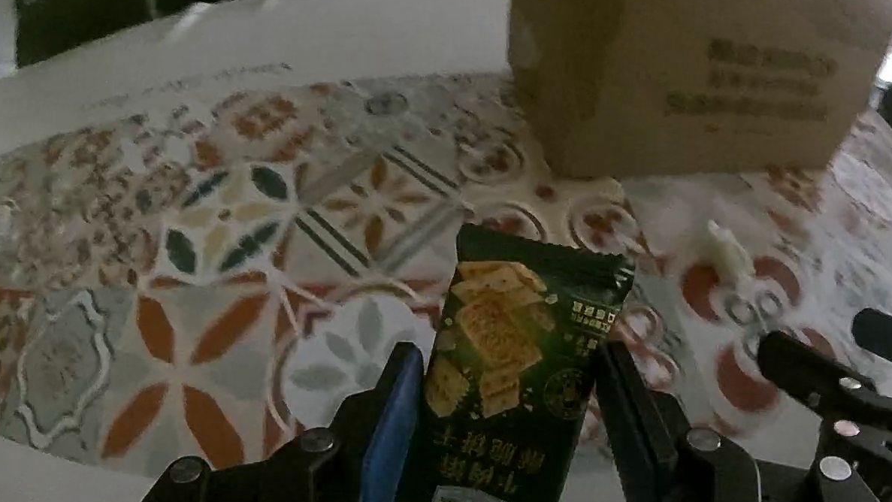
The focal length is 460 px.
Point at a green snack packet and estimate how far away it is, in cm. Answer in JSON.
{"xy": [507, 382], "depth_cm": 11.4}
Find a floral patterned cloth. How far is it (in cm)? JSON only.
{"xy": [136, 294], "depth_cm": 18.4}
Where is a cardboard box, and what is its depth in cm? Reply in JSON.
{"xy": [678, 36], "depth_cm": 19.2}
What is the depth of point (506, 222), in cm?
23.4
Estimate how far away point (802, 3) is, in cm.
18.1
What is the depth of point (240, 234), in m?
0.217
